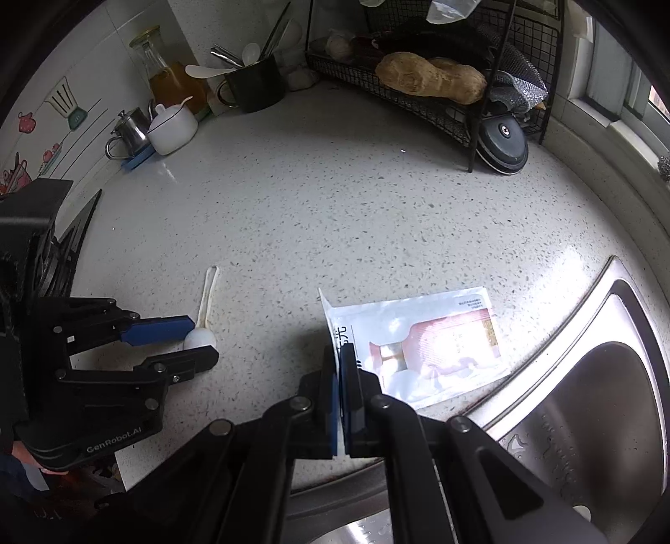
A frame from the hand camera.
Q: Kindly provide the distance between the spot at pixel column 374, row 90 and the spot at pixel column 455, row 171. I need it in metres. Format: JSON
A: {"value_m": 0.159}
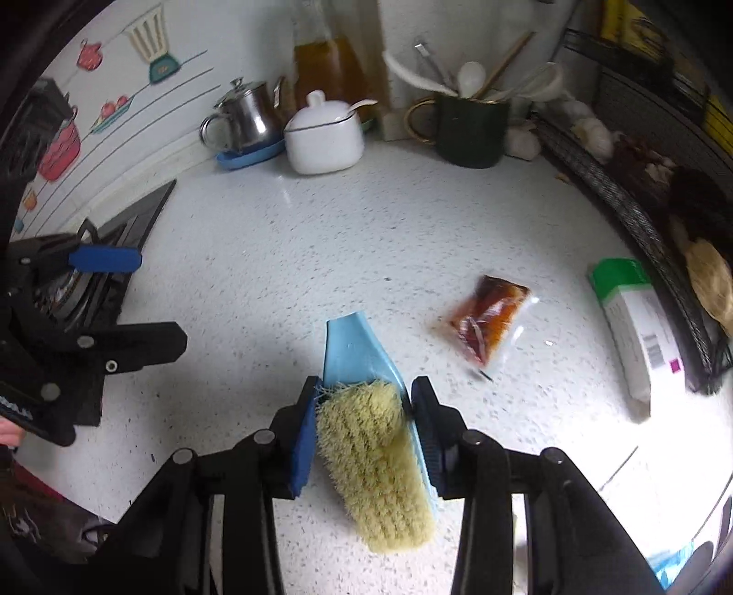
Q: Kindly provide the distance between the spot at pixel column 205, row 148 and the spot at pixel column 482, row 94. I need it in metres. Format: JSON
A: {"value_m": 0.462}
